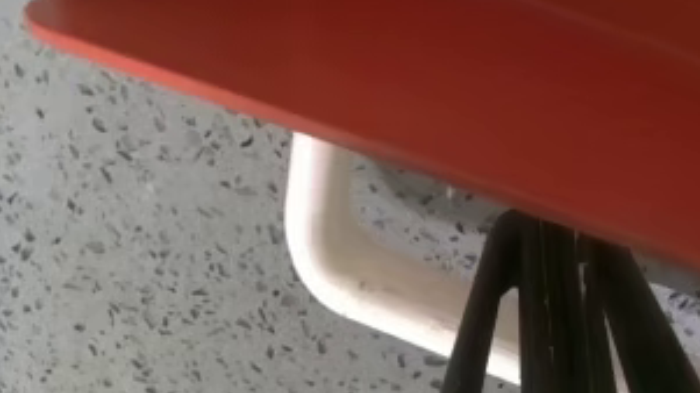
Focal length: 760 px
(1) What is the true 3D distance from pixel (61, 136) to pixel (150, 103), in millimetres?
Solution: about 28 mm
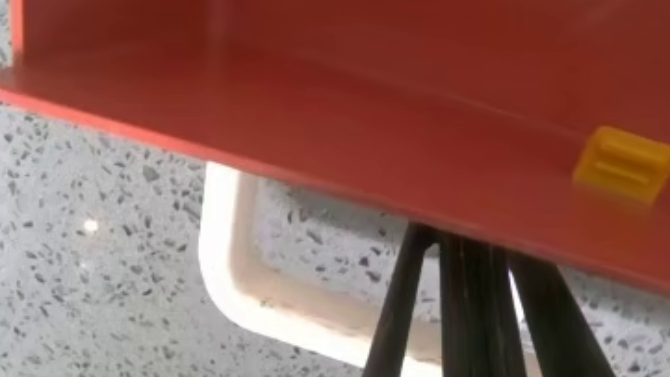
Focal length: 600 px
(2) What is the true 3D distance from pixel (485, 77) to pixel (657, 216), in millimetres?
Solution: about 50 mm
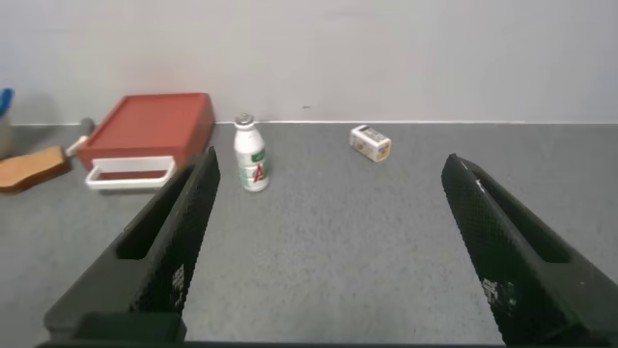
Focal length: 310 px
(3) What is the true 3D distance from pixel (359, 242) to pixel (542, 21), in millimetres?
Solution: about 568 mm
